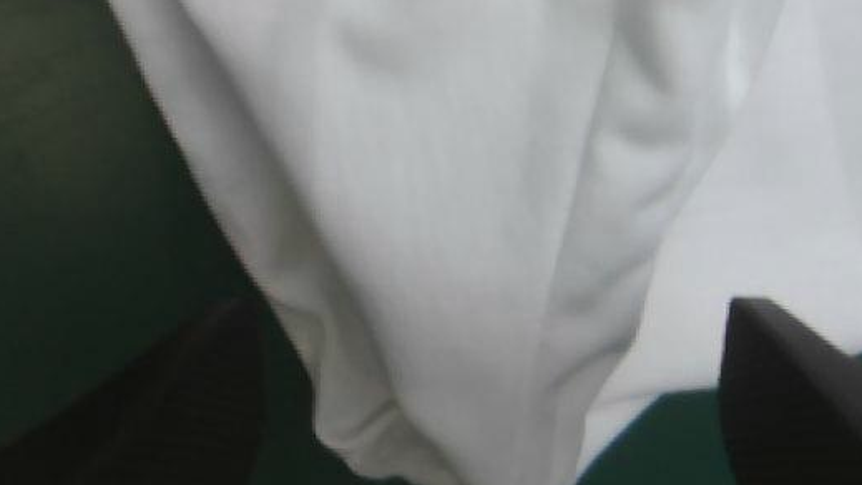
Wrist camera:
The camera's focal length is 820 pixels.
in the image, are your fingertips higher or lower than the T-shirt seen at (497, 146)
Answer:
lower
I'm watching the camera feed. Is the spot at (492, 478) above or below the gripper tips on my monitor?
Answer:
below
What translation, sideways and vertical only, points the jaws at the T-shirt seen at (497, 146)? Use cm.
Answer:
0.0 left and 2.5 up
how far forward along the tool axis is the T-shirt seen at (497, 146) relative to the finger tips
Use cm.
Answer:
1.9
